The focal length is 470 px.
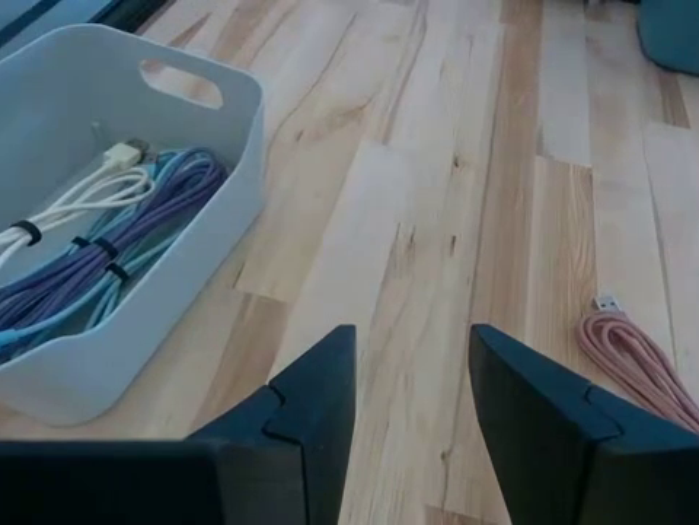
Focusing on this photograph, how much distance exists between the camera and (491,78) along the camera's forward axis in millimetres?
416

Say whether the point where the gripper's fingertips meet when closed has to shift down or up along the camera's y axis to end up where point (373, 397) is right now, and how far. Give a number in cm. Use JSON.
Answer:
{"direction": "down", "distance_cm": 5.0}

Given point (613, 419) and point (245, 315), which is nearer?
point (613, 419)

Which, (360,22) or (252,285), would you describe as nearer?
(252,285)

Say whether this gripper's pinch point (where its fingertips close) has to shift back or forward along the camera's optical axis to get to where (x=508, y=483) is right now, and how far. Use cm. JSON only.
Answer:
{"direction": "back", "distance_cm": 2.6}

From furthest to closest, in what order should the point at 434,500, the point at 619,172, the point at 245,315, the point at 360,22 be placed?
1. the point at 360,22
2. the point at 619,172
3. the point at 245,315
4. the point at 434,500

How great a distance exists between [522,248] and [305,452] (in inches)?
10.85

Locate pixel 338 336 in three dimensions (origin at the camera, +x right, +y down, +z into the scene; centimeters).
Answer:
(-0.2, 1.6, 10.0)

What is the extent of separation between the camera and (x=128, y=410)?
23.4cm

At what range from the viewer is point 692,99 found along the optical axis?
0.412 m

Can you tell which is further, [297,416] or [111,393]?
[111,393]

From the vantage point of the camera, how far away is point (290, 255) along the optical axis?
29.5cm

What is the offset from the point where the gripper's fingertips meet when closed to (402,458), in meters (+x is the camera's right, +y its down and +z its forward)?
(0.010, 0.075, 0.117)

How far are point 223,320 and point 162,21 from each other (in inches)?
12.97

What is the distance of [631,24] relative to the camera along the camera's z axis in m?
0.488

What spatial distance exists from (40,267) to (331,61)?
28.5 centimetres

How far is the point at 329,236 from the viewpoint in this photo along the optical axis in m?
0.305

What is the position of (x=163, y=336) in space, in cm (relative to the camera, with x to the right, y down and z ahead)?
(-9.8, 3.9, 25.4)

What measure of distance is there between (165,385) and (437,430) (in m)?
0.140

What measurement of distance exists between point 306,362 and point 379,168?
0.276 metres

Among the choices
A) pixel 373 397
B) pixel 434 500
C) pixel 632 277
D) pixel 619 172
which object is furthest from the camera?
pixel 619 172

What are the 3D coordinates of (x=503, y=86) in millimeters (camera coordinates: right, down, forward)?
(136, -155, 410)

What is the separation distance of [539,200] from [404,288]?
5.06 inches

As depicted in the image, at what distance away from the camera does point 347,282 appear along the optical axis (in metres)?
0.285

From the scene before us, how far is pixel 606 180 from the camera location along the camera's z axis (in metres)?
0.347

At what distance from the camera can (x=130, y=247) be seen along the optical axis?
0.918 ft

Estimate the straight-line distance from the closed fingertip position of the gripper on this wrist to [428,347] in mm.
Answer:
158
